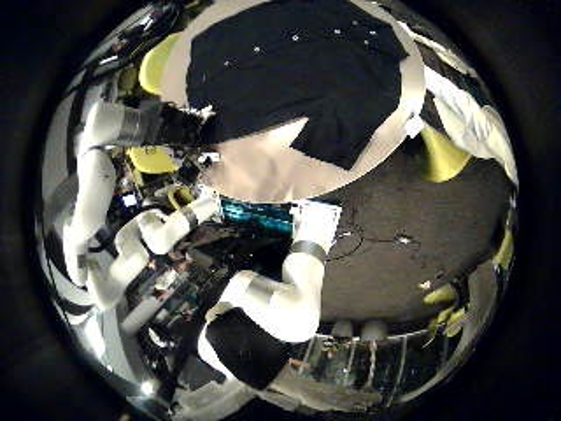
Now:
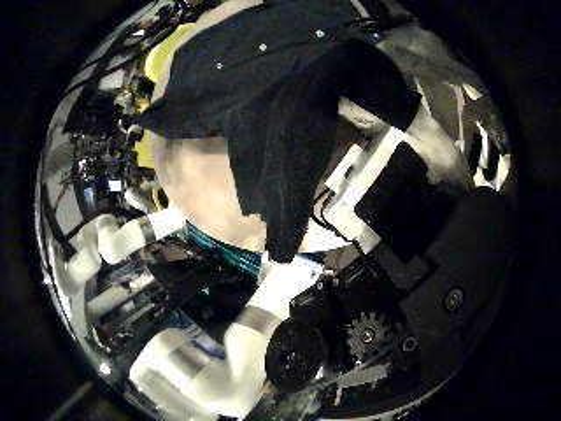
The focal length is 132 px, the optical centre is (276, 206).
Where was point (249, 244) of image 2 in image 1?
[286, 198]
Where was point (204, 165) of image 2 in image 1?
[240, 148]
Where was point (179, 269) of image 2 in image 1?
[223, 244]
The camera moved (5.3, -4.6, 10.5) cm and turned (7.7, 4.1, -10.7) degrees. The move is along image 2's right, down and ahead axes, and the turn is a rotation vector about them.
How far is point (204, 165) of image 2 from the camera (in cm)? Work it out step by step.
Same point in image 1: (240, 148)
Lens distortion: too large to triangulate
Depth ≈ 24.1 cm
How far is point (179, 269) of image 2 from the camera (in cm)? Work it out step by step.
Same point in image 1: (223, 244)
Lens distortion: too large to triangulate
Depth ≈ 37.2 cm
